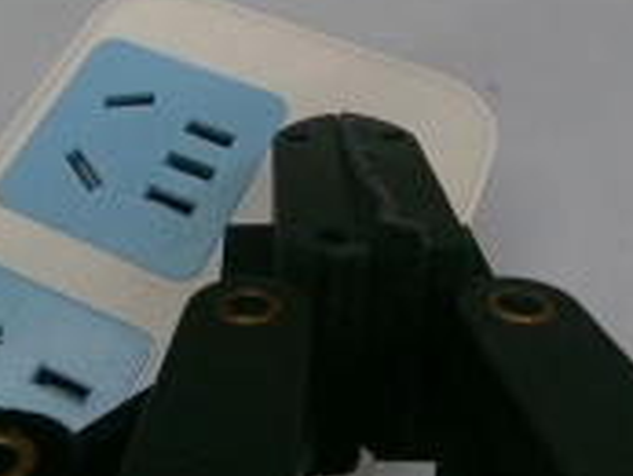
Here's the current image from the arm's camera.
Q1. Locate the outermost blue socket panel with one point.
A1. (x=137, y=159)

